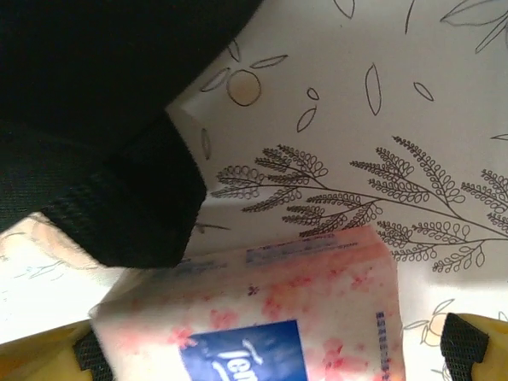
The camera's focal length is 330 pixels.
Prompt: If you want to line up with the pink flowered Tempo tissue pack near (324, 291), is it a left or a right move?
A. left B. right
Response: B

